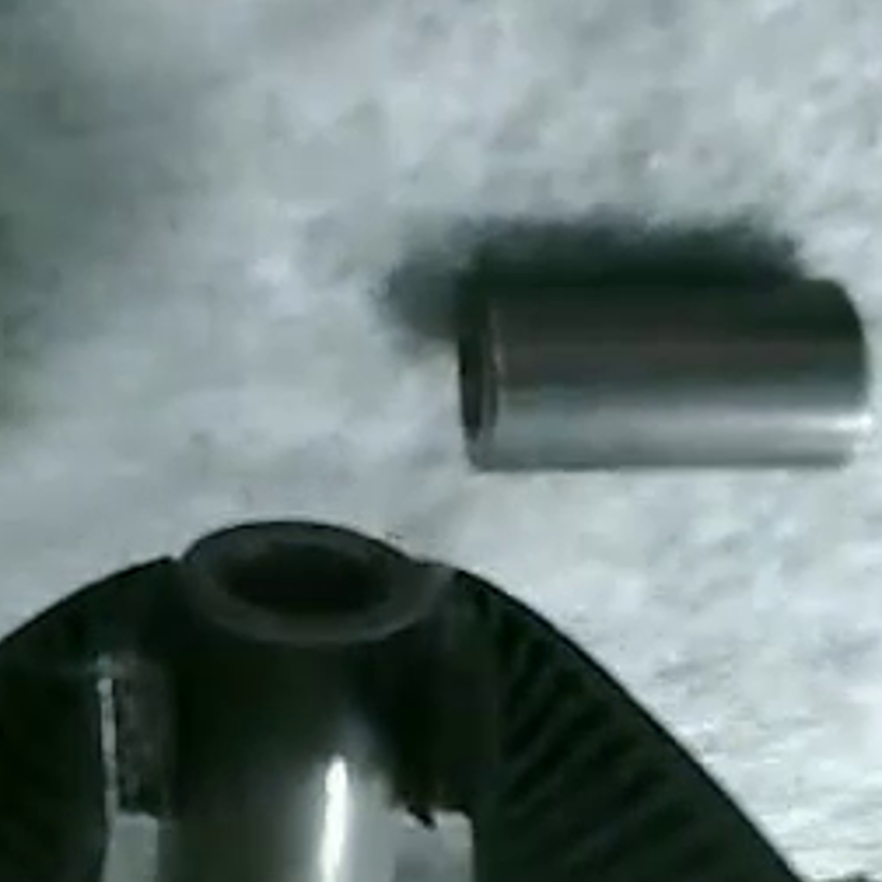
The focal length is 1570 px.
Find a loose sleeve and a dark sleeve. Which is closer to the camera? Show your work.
Loose sleeve: pixel (663, 369), depth ≈ 13.4 cm
Dark sleeve: pixel (264, 820), depth ≈ 10.9 cm
Compare the depths: 10.9 < 13.4
Closer to the camera: dark sleeve
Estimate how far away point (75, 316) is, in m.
0.139
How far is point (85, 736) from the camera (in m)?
0.104
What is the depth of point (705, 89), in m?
0.129
